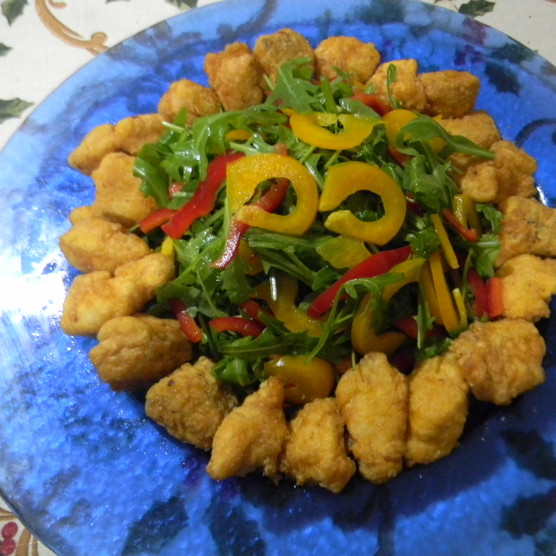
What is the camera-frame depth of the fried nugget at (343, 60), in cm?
36.5
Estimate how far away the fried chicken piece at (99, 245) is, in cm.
31.6
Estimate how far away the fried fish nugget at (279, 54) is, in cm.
37.8
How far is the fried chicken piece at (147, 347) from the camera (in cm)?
29.0
